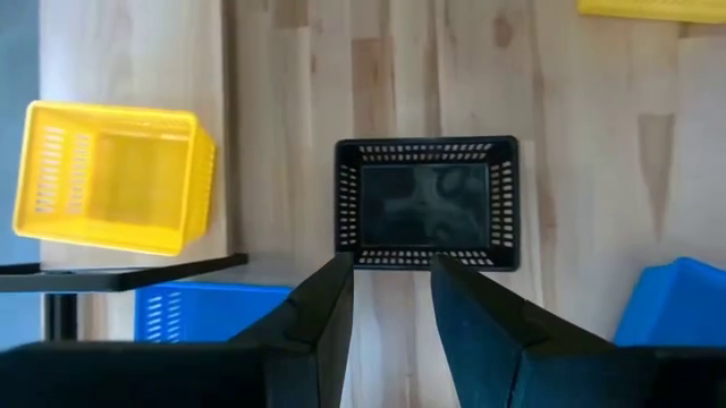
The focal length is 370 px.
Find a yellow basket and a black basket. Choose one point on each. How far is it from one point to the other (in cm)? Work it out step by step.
Yellow basket: pixel (115, 179), depth ≈ 35.6 cm
Black basket: pixel (427, 190), depth ≈ 36.5 cm
Gap across the image ≈ 30.6 cm
Depth gap = 36.5 - 35.6 = 0.9 cm
Total distance = sqrt(gap across the image^2 + depth gap^2) = sqrt(30.6^2 + 0.9^2) = 30.6 cm
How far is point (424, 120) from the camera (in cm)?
36.8
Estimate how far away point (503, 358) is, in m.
0.065
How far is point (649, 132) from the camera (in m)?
0.344
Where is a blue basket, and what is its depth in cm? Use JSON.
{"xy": [195, 312], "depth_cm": 38.9}
